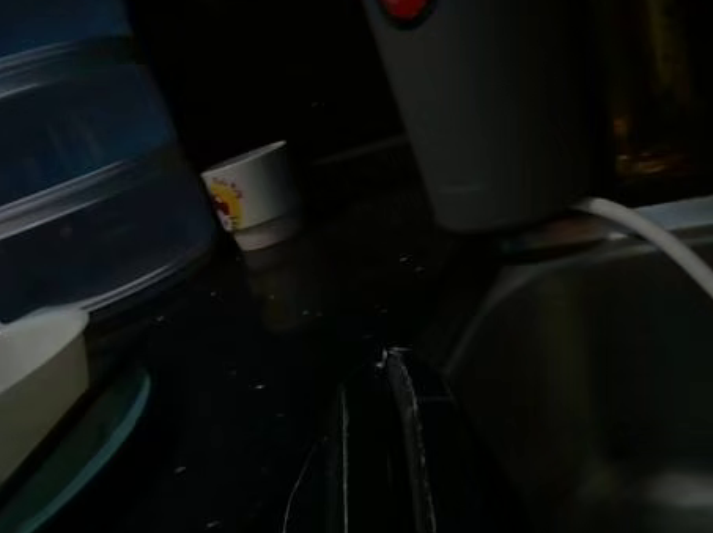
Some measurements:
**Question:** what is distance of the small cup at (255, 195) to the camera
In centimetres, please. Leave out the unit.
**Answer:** 56.7

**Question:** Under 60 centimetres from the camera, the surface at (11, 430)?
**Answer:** Yes.

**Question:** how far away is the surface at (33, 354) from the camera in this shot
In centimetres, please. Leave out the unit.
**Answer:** 35.4

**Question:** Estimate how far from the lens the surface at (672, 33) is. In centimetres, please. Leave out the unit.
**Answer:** 38.7

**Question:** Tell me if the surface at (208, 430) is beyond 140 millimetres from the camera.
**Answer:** Yes.

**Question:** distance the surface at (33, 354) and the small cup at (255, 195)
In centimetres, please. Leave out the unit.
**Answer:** 25.9

